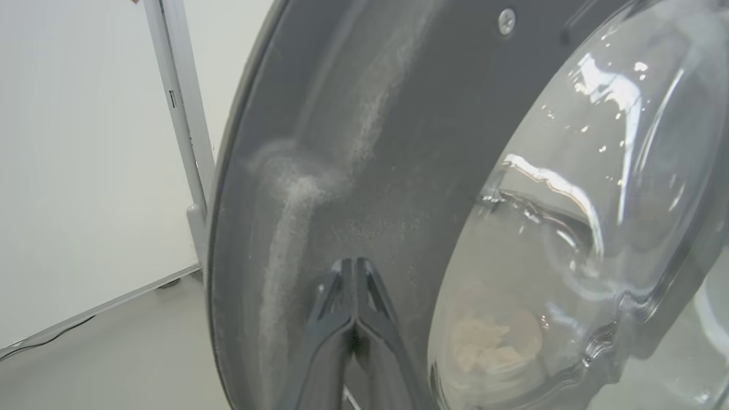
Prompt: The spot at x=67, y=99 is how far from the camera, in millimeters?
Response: 507

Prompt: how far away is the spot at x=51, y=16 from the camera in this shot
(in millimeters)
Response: 464

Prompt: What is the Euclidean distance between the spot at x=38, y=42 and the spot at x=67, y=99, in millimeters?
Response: 81

